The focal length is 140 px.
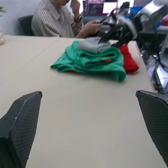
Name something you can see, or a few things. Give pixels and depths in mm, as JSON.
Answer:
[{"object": "person", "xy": [58, 19], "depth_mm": 1039}]

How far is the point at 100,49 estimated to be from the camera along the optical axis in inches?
16.76

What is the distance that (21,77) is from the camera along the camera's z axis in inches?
15.32

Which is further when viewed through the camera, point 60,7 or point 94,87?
point 60,7

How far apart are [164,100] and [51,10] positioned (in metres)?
1.103

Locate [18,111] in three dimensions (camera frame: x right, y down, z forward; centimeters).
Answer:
(-3.2, 1.3, 6.4)

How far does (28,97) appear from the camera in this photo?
0.254ft

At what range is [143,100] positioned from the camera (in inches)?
3.75

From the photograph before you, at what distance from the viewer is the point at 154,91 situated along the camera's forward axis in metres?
0.342

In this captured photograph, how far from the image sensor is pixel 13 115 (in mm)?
62

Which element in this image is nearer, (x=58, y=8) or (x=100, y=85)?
(x=100, y=85)

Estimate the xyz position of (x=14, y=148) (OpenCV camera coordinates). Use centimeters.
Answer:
(-2.9, 2.7, 5.5)

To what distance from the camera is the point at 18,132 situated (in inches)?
2.32

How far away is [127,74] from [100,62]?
0.086 m

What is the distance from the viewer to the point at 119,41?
17.54 inches

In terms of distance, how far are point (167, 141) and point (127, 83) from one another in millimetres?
306

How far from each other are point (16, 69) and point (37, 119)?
0.406 meters

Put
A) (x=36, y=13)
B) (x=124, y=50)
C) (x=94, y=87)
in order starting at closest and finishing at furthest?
1. (x=94, y=87)
2. (x=124, y=50)
3. (x=36, y=13)
